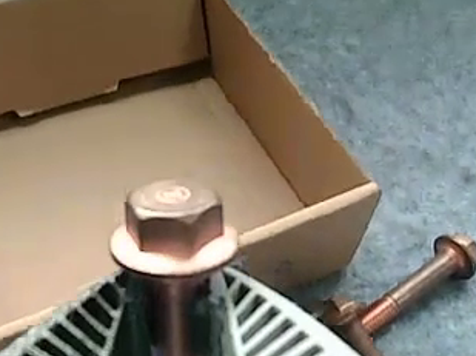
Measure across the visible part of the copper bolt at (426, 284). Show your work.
Physical span ≈ 5.7 cm
Edge pixels: (377, 333), (472, 240)
Span in pixels = √((472 − 377)² + (333 − 240)²) = 133 px
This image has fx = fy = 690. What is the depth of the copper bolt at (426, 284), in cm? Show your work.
Distance = focal length × physical span ÷ span in pixels = 690 × 5.7 ÷ 133 = 29.6 cm
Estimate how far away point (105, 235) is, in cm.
29.2
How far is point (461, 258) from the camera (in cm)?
28.7
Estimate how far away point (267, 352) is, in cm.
10.4
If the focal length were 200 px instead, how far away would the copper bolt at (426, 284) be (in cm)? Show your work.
Distance = focal length × physical span ÷ span in pixels = 200 × 5.7 ÷ 133 = 8.6 cm
